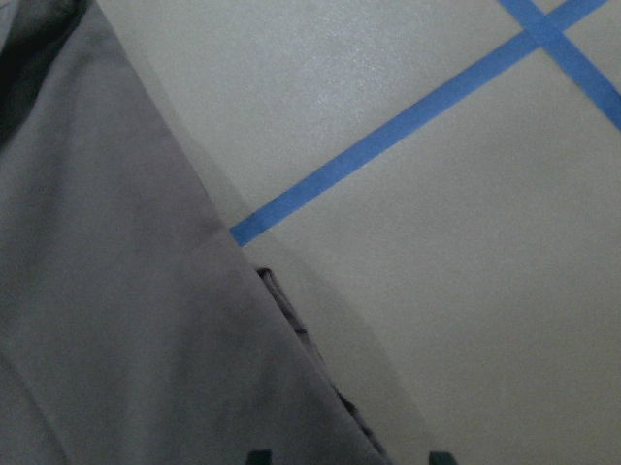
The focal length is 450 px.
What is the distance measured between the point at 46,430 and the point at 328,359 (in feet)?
0.432

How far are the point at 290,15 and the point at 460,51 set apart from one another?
8.2 cm

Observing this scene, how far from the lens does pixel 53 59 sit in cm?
23.1

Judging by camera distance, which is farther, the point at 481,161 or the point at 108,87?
the point at 108,87

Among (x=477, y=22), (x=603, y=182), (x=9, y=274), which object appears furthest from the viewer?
(x=9, y=274)

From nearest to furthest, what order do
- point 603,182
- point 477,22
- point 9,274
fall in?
point 603,182 → point 477,22 → point 9,274

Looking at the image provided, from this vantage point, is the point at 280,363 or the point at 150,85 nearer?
the point at 280,363

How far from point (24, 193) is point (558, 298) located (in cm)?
24.2

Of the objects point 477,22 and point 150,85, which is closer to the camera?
point 477,22

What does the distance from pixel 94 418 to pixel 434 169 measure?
0.178m

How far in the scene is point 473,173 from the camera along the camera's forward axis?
17.8cm

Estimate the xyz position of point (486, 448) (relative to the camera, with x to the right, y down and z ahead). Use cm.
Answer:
(6.1, 7.6, 15.7)

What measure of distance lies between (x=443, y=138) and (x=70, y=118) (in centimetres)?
18.1

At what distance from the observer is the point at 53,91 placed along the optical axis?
0.228 m

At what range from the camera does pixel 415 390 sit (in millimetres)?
167

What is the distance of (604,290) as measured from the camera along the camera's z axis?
15.9 centimetres

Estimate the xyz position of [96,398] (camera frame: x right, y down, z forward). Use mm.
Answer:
(-93, 73, 194)

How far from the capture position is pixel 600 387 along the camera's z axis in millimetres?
153

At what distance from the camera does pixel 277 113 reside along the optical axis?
206 millimetres

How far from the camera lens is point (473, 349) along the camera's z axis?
0.165m

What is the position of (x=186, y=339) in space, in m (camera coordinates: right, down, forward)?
(-0.053, 0.046, 0.189)

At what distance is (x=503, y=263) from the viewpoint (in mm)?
169

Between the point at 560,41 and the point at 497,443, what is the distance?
0.515 ft
